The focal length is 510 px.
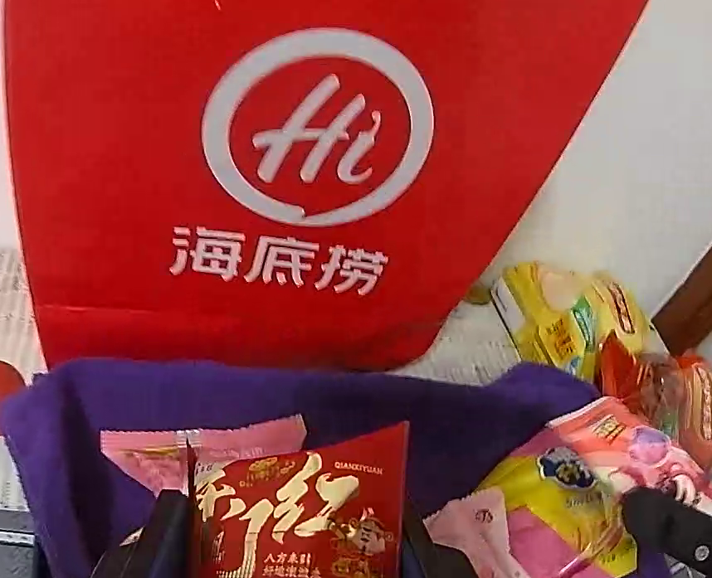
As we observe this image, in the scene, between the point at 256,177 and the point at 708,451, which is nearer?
the point at 256,177

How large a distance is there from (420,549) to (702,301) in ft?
2.14

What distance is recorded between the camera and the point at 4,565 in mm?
155

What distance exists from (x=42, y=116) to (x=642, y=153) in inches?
17.69

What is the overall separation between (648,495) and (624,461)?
0.059ft

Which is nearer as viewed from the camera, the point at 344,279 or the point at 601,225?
the point at 344,279

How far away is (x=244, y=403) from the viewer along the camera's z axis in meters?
0.23

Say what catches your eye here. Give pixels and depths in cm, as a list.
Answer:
- purple fabric basket [60, 412]: 18.6 cm
- red paper bag [285, 72]: 15.8 cm
- red square snack packet [293, 545]: 8.6 cm

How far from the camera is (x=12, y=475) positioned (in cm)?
18.7

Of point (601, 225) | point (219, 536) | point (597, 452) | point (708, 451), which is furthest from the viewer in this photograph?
point (601, 225)

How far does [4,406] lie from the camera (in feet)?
0.60

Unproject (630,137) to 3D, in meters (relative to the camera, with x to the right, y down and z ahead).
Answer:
(0.238, -0.138, 0.384)

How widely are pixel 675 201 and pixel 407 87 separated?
43.4 centimetres

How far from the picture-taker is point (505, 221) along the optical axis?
237 millimetres

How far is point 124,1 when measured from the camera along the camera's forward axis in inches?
4.94

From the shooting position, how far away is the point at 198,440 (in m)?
0.18

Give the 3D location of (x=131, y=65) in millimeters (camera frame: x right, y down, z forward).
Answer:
(-68, -75, 142)

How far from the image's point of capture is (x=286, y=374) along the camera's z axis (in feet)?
0.81
